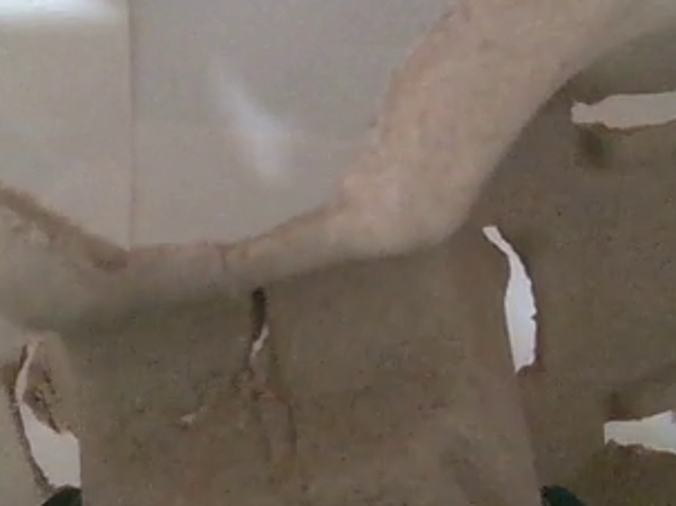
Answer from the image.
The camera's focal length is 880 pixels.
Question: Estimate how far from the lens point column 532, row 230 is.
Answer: It's roughly 9.9 centimeters from the lens.

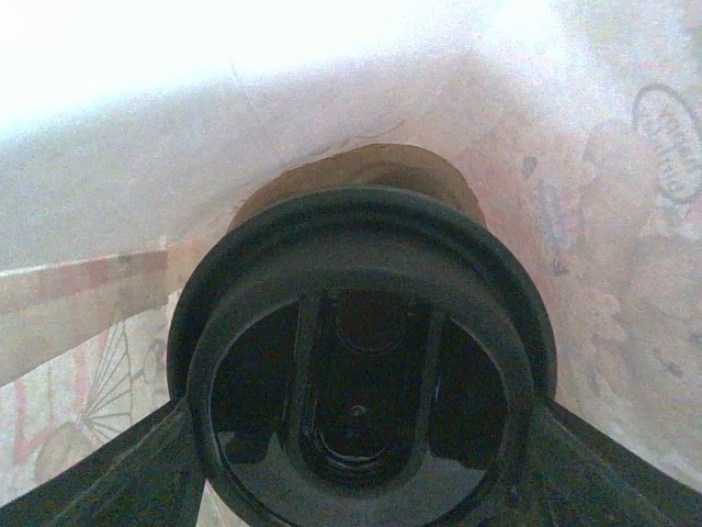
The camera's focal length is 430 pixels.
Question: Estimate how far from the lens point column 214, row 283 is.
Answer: It's roughly 9.4 centimeters from the lens.

